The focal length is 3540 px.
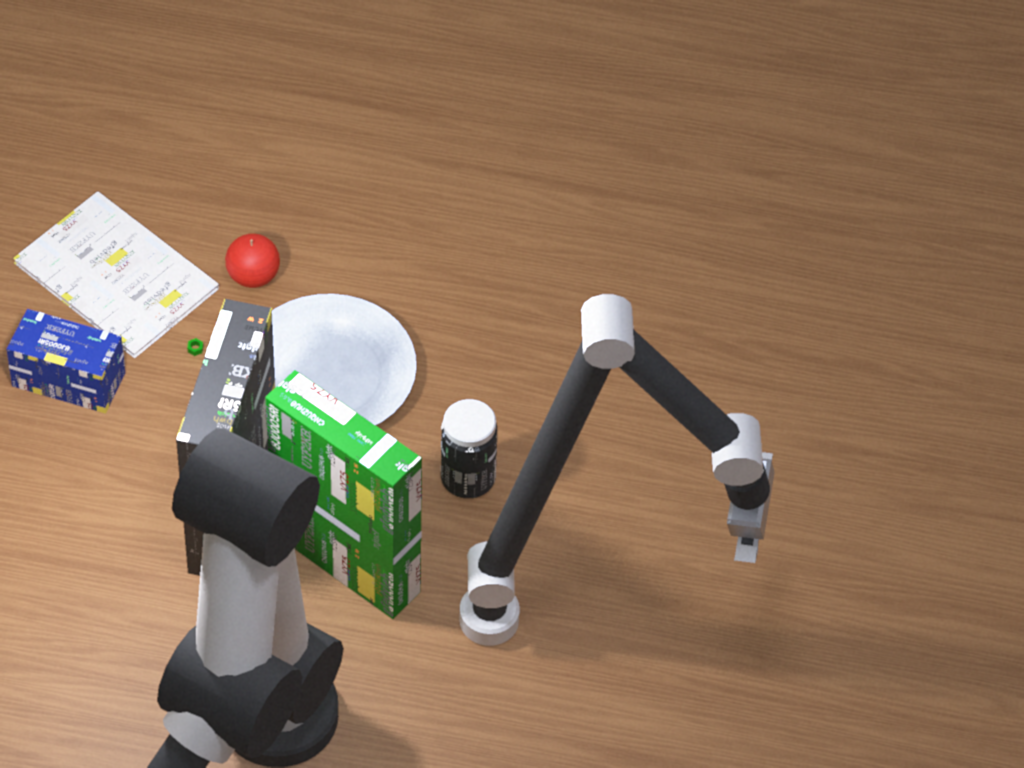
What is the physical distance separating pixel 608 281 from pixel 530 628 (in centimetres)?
54.2

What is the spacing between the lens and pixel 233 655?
3.803 metres

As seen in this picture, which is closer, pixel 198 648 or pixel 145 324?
pixel 198 648

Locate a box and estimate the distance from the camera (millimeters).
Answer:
(66, 361), 4419 millimeters

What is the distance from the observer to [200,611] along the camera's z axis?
12.501 feet

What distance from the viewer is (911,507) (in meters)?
4.425

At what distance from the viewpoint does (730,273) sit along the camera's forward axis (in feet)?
15.195

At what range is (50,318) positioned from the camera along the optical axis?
4.457 metres

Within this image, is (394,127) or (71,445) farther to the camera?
(394,127)

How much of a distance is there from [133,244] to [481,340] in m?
0.476

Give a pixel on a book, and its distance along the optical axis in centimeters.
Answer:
(116,273), 459.1 centimeters

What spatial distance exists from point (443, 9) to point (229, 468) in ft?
4.304

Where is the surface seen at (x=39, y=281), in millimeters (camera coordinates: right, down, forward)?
(-613, -133, 4591)

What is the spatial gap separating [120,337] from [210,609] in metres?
0.735

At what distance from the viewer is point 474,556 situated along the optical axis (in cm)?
421.7

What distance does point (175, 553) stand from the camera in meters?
4.356

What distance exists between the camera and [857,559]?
14.364 feet

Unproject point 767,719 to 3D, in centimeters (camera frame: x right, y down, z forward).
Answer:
(30.6, 40.2, 424.2)

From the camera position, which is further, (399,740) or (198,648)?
(399,740)
